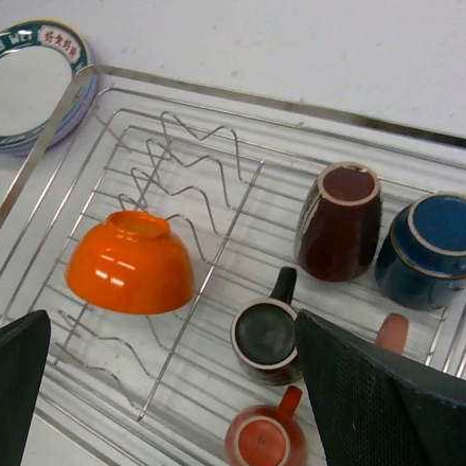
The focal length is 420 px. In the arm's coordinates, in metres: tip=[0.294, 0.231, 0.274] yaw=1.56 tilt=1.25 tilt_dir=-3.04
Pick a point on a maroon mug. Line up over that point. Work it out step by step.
Maroon mug: pixel (339, 221)
Where the gripper would land: (241, 360)
Error right in the picture ≈ 0.074 m
Error up in the picture ≈ 0.092 m
Picture right, in the arm's axes = (cos(yaw), sin(yaw)) = (cos(1.56), sin(1.56)) = (0.011, 1.000)
Picture up, in the arm's axes = (-sin(yaw), cos(yaw)) = (-1.000, 0.011)
Move = error right × picture right + error up × picture up = 0.074 × (0.011, 1.000) + 0.092 × (-1.000, 0.011) = (-0.091, 0.075) m
Target = tip + move = (0.294, 0.231) + (-0.091, 0.075) = (0.203, 0.306) m
Distance to move = √((-0.091)² + 0.075²) = 0.118 m
Lined up to begin with (within 0.02 m)? 0.118 ≥ 0.02, so no
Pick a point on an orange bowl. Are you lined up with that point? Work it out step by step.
Orange bowl: pixel (129, 267)
Where the gripper would land: (241, 360)
Error right in the picture ≈ -0.083 m
Error up in the picture ≈ 0.073 m
Picture right, in the arm's axes = (cos(yaw), sin(yaw)) = (cos(1.56), sin(1.56)) = (0.011, 1.000)
Picture up, in the arm's axes = (-sin(yaw), cos(yaw)) = (-1.000, 0.011)
Move = error right × picture right + error up × picture up = -0.083 × (0.011, 1.000) + 0.073 × (-1.000, 0.011) = (-0.074, -0.082) m
Target = tip + move = (0.294, 0.231) + (-0.074, -0.082) = (0.220, 0.149) m
Distance to move = √((-0.074)² + (-0.082)²) = 0.110 m
Lined up (within 0.02 m)? 0.110 ≥ 0.02, so no
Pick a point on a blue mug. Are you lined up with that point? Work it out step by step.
Blue mug: pixel (437, 246)
Where the gripper would land: (241, 360)
Error right in the picture ≈ 0.128 m
Error up in the picture ≈ 0.064 m
Picture right, in the arm's axes = (cos(yaw), sin(yaw)) = (cos(1.56), sin(1.56)) = (0.011, 1.000)
Picture up, in the arm's axes = (-sin(yaw), cos(yaw)) = (-1.000, 0.011)
Move = error right × picture right + error up × picture up = 0.128 × (0.011, 1.000) + 0.064 × (-1.000, 0.011) = (-0.063, 0.129) m
Target = tip + move = (0.294, 0.231) + (-0.063, 0.129) = (0.231, 0.360) m
Distance to move = √((-0.063)² + 0.129²) = 0.144 m
Lined up (within 0.02 m)? 0.144 ≥ 0.02, so no
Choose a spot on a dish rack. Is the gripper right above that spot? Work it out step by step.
Dish rack: pixel (223, 163)
Where the gripper would land: (241, 360)
Error right in the picture ≈ -0.024 m
Error up in the picture ≈ 0.221 m
Picture right, in the arm's axes = (cos(yaw), sin(yaw)) = (cos(1.56), sin(1.56)) = (0.011, 1.000)
Picture up, in the arm's axes = (-sin(yaw), cos(yaw)) = (-1.000, 0.011)
Move = error right × picture right + error up × picture up = -0.024 × (0.011, 1.000) + 0.221 × (-1.000, 0.011) = (-0.221, -0.022) m
Target = tip + move = (0.294, 0.231) + (-0.221, -0.022) = (0.073, 0.209) m
Distance to move = √((-0.221)² + (-0.022)²) = 0.222 m
Lined up (within 0.02 m)? 0.222 ≥ 0.02, so no
